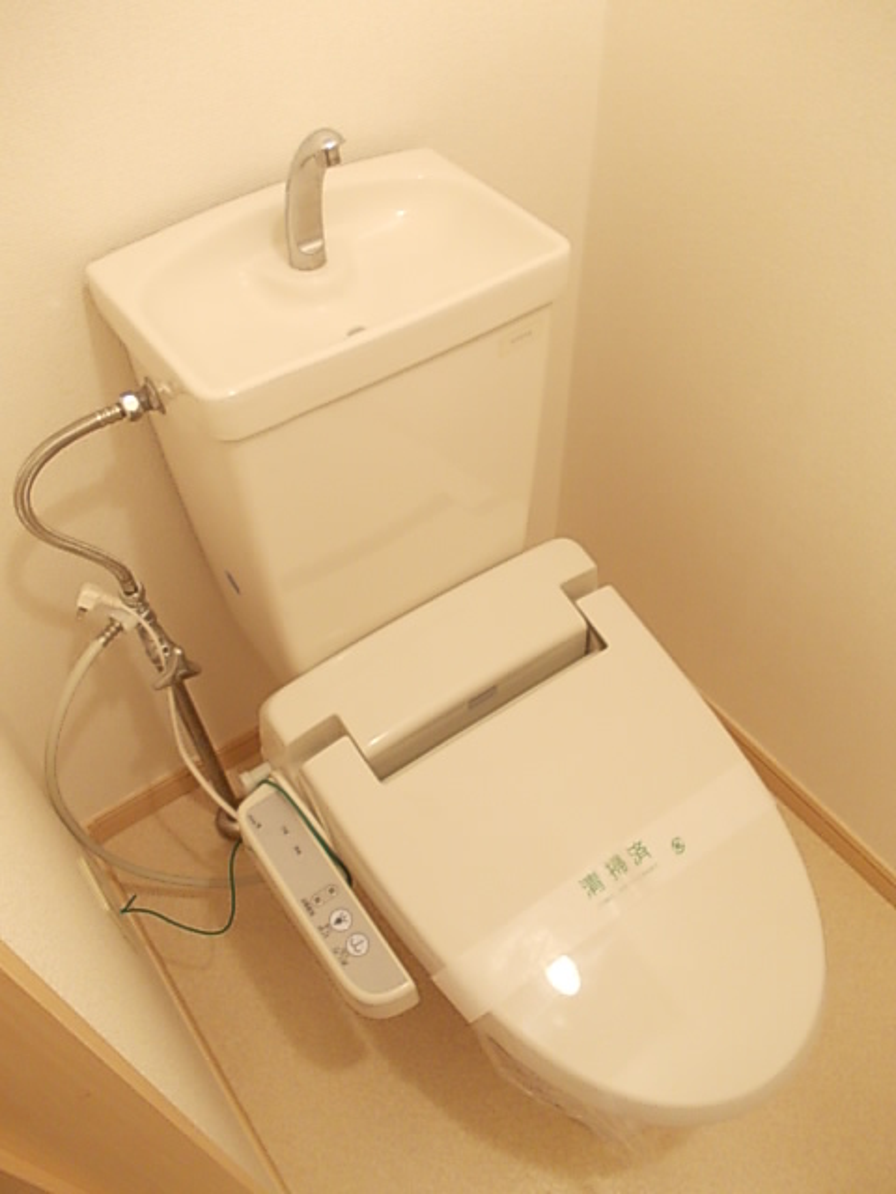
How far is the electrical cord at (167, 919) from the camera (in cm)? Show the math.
Endpoints: (119, 912), (240, 849)
Physical size ≈ 14.8 cm
Size in pixels = √((240 − 119)² + (912 − 849)²) = 136 px
Focal length ≈ 970 px
Depth = focal length × physical size / size in pixels = 970 × 14.8 / 136 = 105.6 cm
